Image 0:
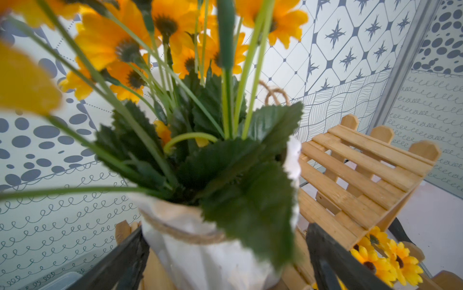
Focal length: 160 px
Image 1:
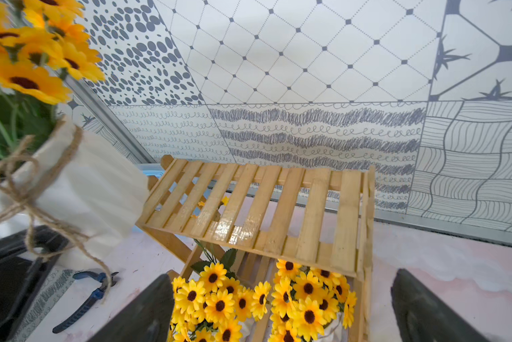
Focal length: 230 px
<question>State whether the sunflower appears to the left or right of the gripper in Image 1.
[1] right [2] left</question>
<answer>[2] left</answer>
